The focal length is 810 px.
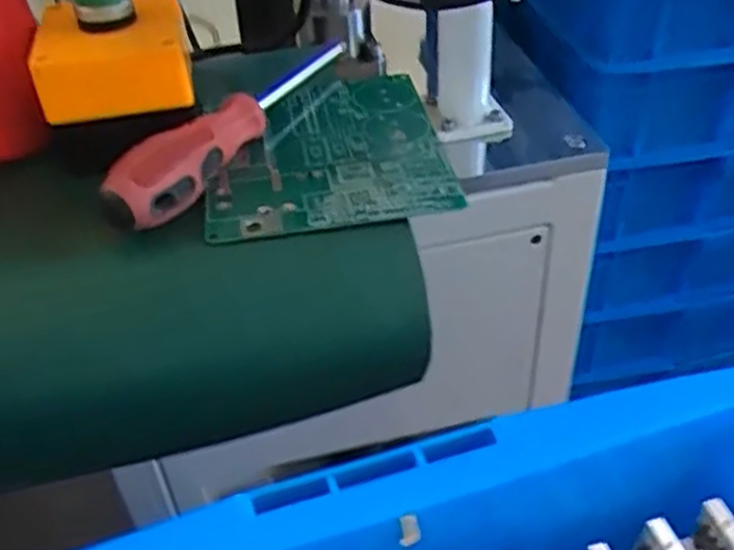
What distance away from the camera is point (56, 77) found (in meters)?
0.395

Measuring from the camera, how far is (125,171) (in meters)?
0.350

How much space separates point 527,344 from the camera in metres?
0.721

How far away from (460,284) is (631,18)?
295 millimetres

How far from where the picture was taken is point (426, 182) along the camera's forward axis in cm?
39.6

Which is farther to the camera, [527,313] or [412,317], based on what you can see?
[527,313]

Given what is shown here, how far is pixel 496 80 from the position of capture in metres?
0.645

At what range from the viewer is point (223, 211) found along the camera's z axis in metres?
0.385

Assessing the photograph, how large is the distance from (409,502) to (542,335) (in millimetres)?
411

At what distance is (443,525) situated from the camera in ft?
1.098

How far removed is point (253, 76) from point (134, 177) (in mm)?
203

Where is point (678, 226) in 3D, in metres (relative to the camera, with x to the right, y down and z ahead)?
(0.347, -0.055, 0.909)

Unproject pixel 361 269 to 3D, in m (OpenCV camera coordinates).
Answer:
(-0.003, -0.002, 0.376)

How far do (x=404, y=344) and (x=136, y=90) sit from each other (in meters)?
0.182

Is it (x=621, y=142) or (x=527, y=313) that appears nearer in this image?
(x=527, y=313)

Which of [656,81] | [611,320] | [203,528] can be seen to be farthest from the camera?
[611,320]

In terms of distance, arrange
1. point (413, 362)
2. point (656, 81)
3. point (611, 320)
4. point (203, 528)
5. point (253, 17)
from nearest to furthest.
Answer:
point (203, 528) < point (413, 362) < point (253, 17) < point (656, 81) < point (611, 320)

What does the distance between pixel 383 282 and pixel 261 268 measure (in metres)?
0.056

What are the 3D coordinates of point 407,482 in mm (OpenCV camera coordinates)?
(17, 86, 335)

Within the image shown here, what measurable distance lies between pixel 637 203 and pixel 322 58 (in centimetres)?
51.1

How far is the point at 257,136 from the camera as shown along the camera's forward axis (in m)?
0.433

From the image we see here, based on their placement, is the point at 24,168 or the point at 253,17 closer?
the point at 24,168

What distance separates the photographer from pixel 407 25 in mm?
709
